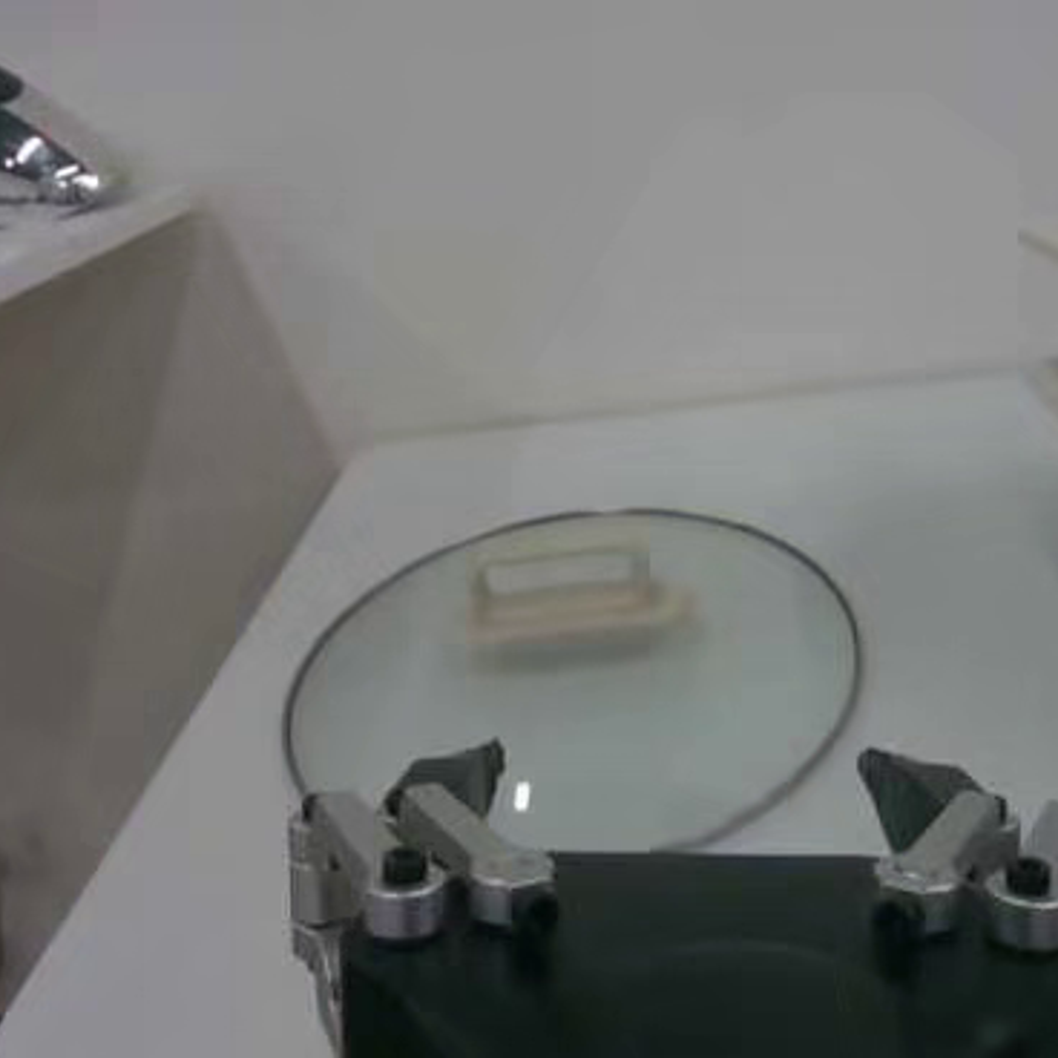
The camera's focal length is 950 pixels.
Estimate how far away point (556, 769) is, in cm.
41.6
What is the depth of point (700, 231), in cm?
68.1
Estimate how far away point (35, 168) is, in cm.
59.2
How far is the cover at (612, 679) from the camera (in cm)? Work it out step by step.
Actual size ≈ 28.8 cm
Edges: (291, 679), (861, 679)
Size in the image = 861 - 291 = 570 px
Depth = focal length * actual size / size in the image = 950 * 28.8 / 570 = 48.0 cm
